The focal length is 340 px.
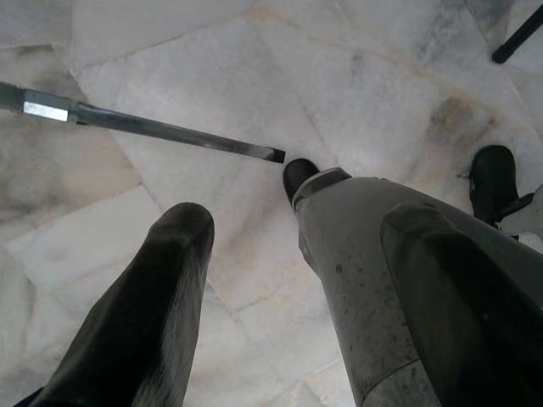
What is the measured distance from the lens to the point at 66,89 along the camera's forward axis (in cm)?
58.6

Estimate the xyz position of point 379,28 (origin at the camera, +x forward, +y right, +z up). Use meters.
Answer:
(0.550, 0.173, 0.289)

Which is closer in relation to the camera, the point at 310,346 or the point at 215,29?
the point at 215,29

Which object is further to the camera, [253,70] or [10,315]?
[10,315]

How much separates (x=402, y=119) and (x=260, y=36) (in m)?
0.277

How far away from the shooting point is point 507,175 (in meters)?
0.575

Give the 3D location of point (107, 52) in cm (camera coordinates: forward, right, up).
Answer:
(57.1, -28.2, 26.0)

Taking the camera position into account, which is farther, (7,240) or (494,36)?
(7,240)

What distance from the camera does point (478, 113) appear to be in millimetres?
585

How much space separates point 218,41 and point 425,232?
572 millimetres

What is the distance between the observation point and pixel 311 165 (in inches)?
22.92

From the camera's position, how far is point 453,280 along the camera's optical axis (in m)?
0.066

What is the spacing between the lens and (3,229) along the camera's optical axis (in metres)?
0.640

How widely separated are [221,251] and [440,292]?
574 millimetres

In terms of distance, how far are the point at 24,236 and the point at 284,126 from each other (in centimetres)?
53.1

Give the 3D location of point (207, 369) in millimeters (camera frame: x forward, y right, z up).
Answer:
(664, -129, -319)

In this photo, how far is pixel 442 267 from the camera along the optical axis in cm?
7.0

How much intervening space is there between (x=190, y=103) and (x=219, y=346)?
45.3cm

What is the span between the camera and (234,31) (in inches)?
22.05

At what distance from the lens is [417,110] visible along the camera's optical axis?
0.584m

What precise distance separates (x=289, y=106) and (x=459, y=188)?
13.26 inches
